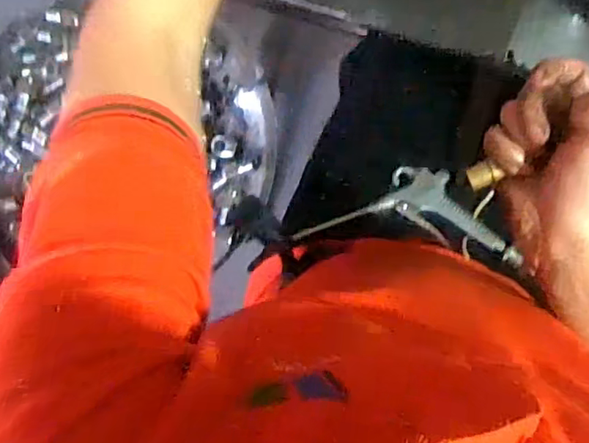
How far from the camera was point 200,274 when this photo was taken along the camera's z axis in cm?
26.7

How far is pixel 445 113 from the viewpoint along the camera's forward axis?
619 millimetres

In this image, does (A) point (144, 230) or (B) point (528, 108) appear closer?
(A) point (144, 230)

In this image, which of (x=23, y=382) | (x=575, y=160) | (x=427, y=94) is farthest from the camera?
(x=427, y=94)

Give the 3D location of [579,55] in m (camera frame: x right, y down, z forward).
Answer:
(0.223, -0.130, 0.450)

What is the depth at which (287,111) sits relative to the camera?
0.688 meters

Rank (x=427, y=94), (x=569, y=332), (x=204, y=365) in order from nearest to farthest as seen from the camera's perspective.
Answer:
(x=204, y=365)
(x=569, y=332)
(x=427, y=94)

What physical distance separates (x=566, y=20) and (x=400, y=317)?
0.274 m

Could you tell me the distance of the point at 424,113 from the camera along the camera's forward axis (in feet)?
2.052

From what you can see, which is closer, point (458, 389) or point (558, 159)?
point (458, 389)

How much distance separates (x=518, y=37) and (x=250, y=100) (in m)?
0.320

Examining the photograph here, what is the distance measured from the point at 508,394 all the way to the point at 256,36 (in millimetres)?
515

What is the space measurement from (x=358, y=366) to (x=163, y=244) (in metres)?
0.110

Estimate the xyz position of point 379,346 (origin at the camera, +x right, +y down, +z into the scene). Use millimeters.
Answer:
(45, 66, 305)

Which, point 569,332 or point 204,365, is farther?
point 569,332

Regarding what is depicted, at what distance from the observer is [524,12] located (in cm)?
44.7

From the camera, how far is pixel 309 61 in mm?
681

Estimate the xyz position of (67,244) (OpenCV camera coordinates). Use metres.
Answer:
(-0.091, 0.009, 0.230)

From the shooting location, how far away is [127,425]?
19.3 centimetres

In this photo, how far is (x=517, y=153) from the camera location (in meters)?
0.351

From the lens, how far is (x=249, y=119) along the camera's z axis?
0.682 meters

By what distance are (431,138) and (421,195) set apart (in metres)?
0.073

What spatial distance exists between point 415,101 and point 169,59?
375mm
